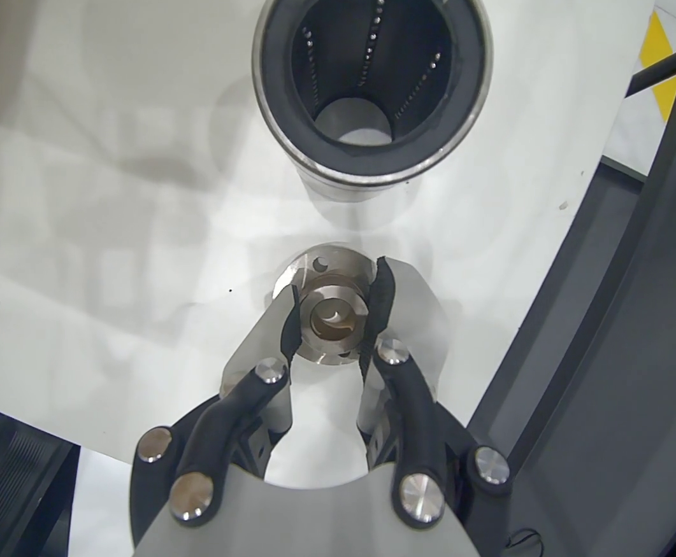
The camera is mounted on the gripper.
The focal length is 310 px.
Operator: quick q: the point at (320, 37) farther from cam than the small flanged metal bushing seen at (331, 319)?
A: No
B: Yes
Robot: A: No
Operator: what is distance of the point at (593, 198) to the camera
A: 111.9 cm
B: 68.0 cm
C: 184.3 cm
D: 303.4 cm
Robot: B: 68.0 cm
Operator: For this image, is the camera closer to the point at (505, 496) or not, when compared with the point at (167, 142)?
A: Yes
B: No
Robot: A: Yes
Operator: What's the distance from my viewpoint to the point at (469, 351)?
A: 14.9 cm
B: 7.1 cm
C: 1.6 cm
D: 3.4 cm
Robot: A: 14.9 cm
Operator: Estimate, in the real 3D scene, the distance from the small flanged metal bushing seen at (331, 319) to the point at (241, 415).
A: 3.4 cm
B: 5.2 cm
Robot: B: 5.2 cm
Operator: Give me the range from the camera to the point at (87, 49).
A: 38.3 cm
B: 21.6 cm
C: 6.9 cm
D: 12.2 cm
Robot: D: 12.2 cm
